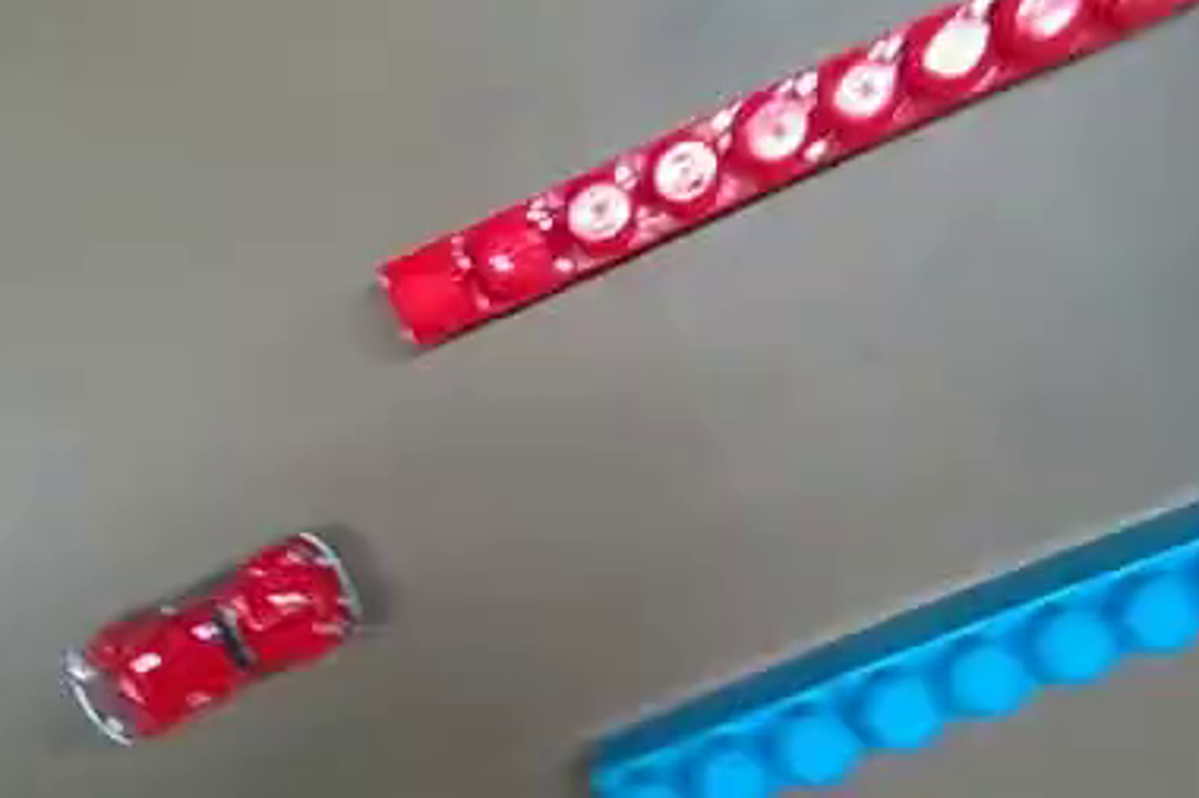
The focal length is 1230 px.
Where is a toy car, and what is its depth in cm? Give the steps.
Position in the image: (216, 629)
Endpoints: (81, 706), (347, 576)
Size in pixels = √((347 - 81)² + (706 - 576)²) = 296 px
Physical size ≈ 11.6 cm
Distance from the camera = focal length × physical size / size in pixels = 1230 × 11.6 / 296 = 48.2 cm
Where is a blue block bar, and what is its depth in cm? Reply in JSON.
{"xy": [1074, 629], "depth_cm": 41.6}
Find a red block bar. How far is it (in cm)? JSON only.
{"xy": [821, 115], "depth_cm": 40.0}
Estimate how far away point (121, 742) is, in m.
0.470
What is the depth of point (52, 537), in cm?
47.8
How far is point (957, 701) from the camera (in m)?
0.422
